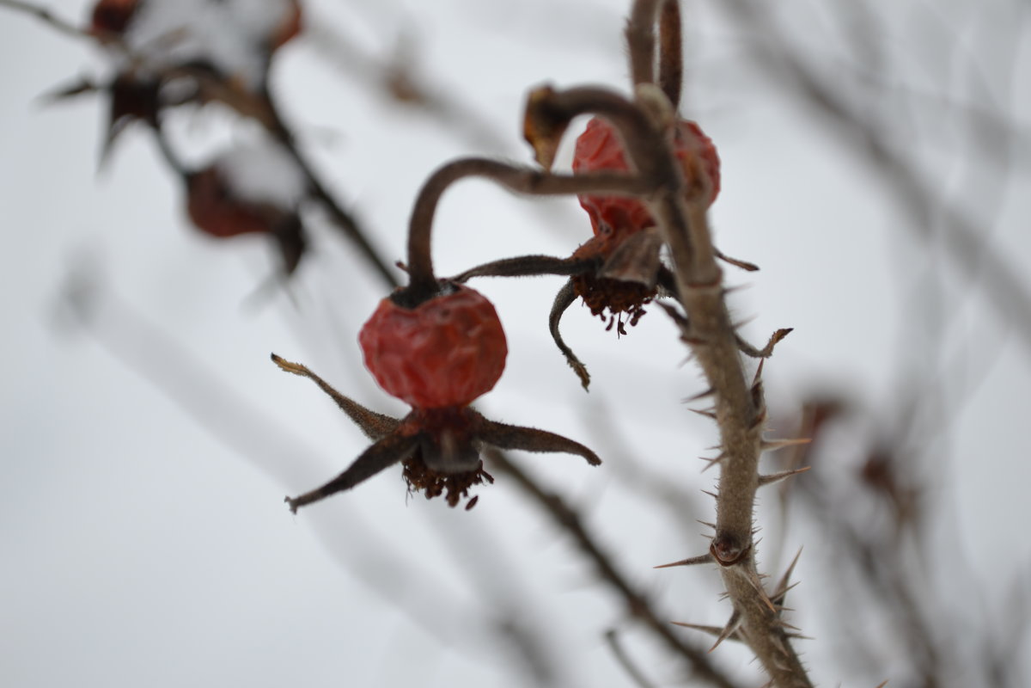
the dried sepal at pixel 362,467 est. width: 3 millimeters
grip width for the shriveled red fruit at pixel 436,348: 19 millimeters
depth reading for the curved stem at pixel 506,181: 125 millimeters
